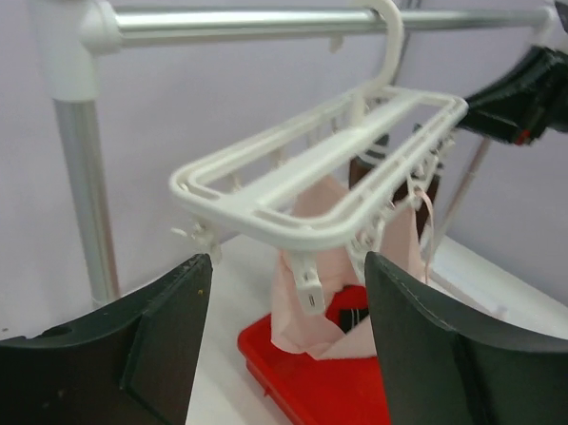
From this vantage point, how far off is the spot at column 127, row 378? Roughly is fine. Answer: 3 in
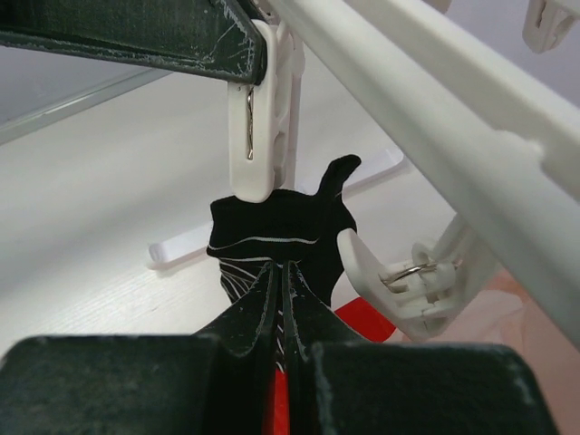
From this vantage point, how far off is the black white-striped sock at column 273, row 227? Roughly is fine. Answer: 6 in
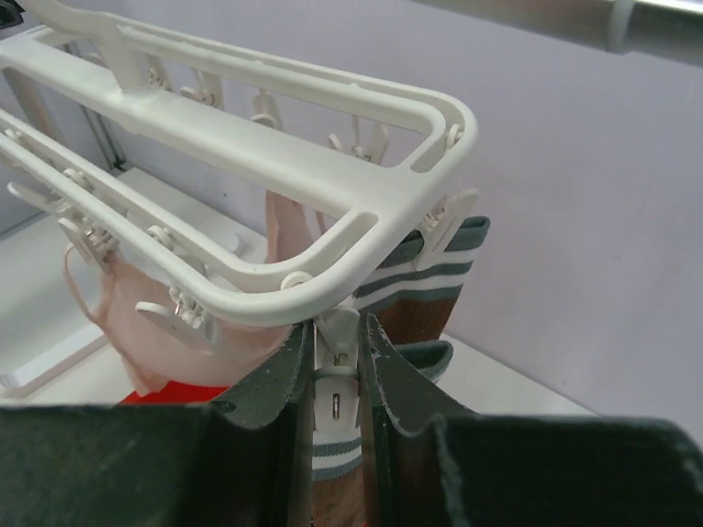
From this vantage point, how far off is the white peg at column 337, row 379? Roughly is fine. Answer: 5 in
